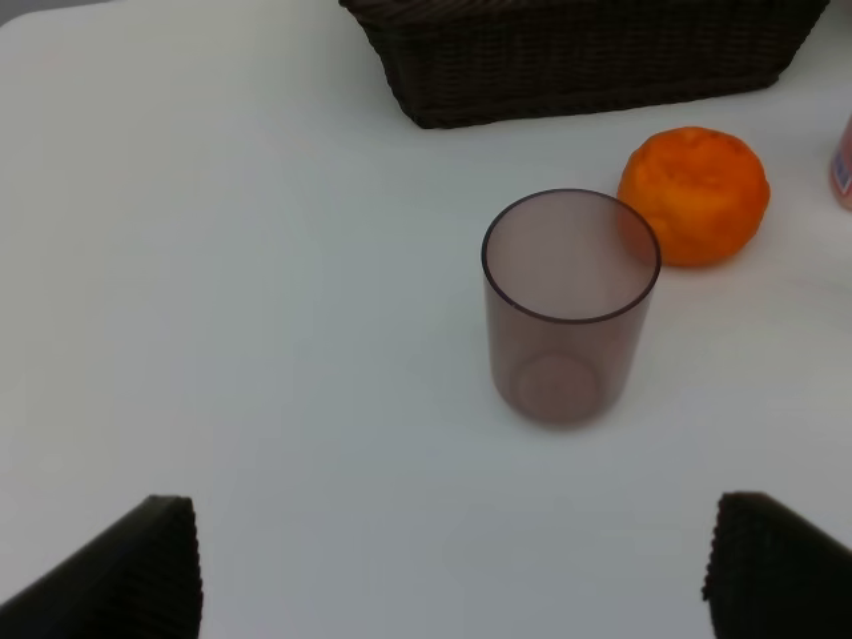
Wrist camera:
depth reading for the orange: 416 mm
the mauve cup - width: 64 mm
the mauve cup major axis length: 108 mm
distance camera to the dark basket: 469 mm
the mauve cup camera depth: 377 mm
